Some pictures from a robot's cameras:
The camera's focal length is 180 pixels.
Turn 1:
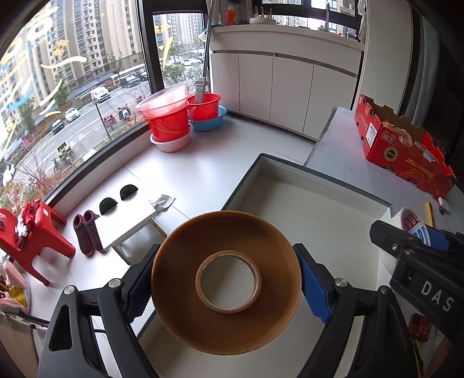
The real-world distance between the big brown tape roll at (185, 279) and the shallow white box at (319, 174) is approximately 8.0 inches.
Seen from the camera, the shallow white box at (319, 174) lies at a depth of 8.3 inches.
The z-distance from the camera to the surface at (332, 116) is 16.2 inches.
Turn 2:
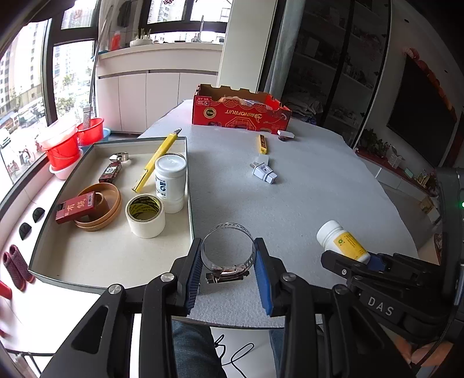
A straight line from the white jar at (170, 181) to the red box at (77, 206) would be 5.4 inches long.
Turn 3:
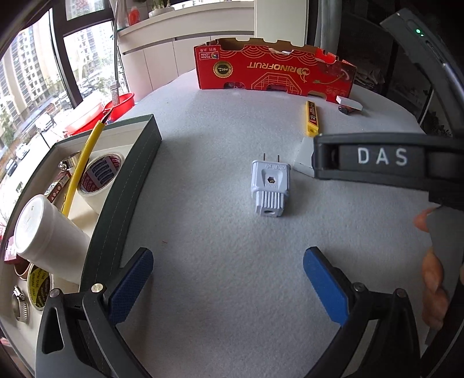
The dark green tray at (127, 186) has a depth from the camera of 5.0 inches.
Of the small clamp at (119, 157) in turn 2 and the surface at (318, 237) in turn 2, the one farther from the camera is the small clamp at (119, 157) in turn 2.
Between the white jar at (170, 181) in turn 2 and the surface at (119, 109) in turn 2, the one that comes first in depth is the white jar at (170, 181) in turn 2.
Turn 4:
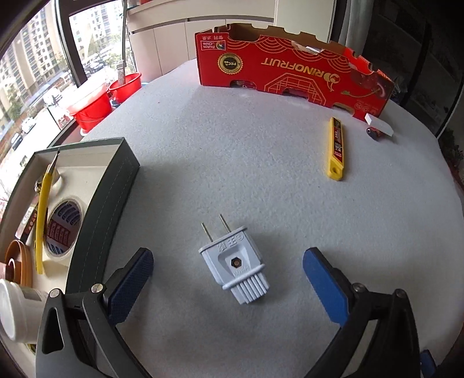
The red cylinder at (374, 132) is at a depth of 6.8 inches.
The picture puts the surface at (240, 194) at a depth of 5.3 inches.
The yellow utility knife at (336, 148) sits 6.0 inches from the camera.
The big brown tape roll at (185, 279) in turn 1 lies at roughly 3.4 inches from the camera.
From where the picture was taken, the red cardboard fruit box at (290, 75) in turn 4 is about 7.4 inches away.
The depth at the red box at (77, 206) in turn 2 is 6.8 inches.
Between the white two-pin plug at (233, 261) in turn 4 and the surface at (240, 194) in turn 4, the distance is 2.1 inches.
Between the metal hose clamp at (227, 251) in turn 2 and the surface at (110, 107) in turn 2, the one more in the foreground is the metal hose clamp at (227, 251) in turn 2.
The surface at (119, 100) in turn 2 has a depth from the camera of 45.9 inches.
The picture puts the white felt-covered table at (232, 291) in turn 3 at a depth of 4.0 inches.
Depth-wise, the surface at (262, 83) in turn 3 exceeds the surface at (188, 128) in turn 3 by 2.3 inches.
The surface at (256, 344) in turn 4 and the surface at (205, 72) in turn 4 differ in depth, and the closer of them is the surface at (256, 344) in turn 4.
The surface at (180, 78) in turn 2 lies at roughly 41.6 inches from the camera.
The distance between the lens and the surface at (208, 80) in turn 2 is 41.7 inches.
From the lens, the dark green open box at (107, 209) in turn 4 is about 4.3 inches away.
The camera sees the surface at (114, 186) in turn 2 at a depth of 8.8 inches.
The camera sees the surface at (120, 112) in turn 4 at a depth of 8.1 inches.
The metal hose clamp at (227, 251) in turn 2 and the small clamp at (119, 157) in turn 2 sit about 9.8 inches from each other.
